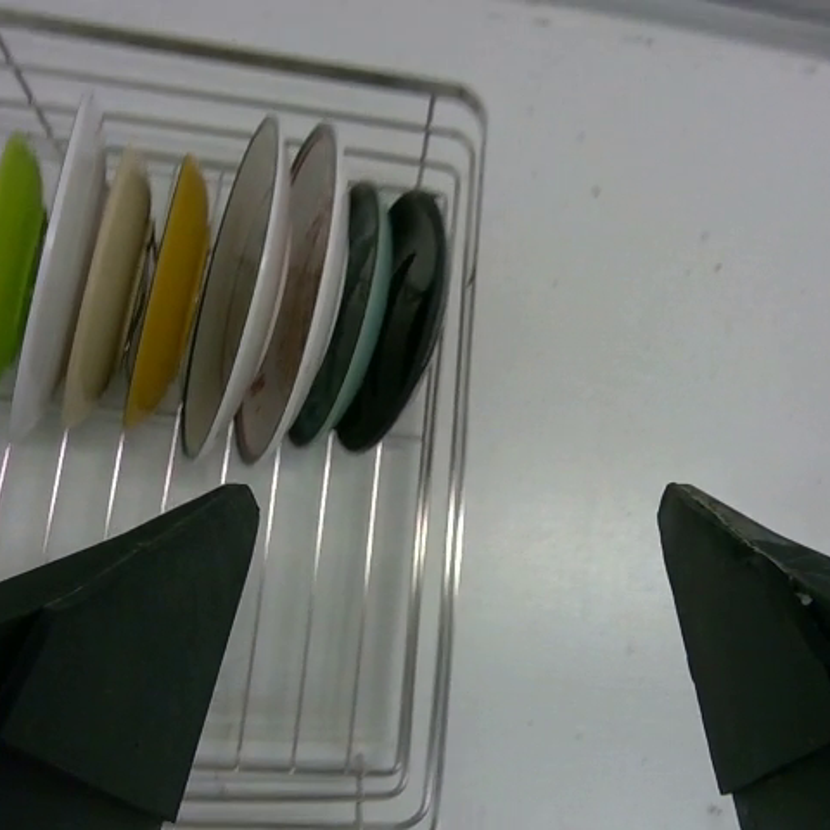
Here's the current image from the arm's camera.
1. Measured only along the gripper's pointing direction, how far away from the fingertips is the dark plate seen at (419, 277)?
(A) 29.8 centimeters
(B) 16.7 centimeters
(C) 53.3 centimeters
(B) 16.7 centimeters
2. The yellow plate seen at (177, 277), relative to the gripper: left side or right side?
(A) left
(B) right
(A) left
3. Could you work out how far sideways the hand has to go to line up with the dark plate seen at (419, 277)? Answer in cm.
1.9 centimeters left
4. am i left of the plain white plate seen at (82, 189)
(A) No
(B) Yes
(A) No
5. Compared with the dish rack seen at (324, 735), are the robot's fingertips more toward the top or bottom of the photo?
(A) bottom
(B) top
(B) top
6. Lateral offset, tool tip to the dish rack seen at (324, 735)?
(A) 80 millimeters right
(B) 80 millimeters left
(B) 80 millimeters left
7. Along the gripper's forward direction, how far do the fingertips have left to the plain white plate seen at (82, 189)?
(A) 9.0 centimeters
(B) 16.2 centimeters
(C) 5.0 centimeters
(B) 16.2 centimeters
